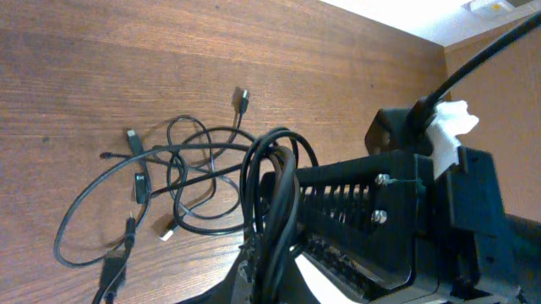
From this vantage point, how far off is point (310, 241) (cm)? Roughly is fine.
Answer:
around 16 centimeters
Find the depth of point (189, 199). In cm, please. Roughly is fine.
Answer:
around 34 centimeters
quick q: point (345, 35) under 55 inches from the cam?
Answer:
yes
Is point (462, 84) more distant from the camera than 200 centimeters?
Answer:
no
